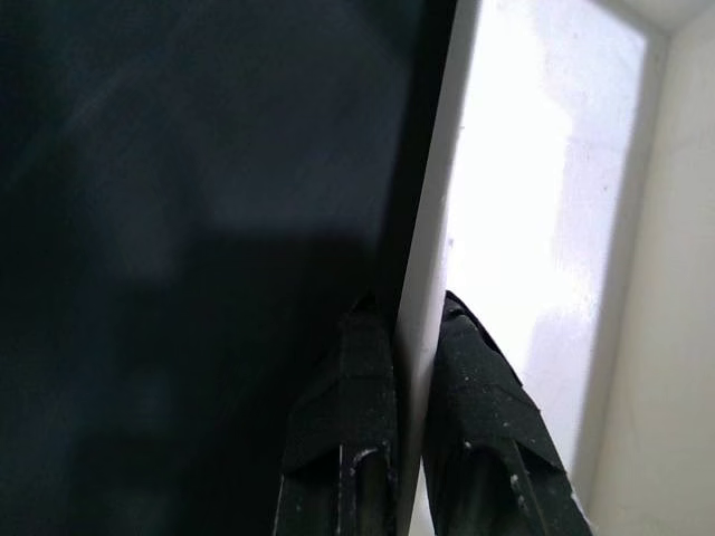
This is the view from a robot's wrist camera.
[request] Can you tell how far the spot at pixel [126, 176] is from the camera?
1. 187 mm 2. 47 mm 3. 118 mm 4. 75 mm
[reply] 3
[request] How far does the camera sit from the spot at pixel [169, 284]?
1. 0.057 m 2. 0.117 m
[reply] 2
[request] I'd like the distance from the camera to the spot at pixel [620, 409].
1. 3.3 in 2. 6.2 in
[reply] 2
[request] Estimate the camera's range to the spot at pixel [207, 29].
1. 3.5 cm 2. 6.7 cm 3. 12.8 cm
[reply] 3
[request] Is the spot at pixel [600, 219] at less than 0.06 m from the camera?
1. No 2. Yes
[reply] 1
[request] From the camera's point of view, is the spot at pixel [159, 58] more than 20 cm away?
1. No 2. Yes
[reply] 1
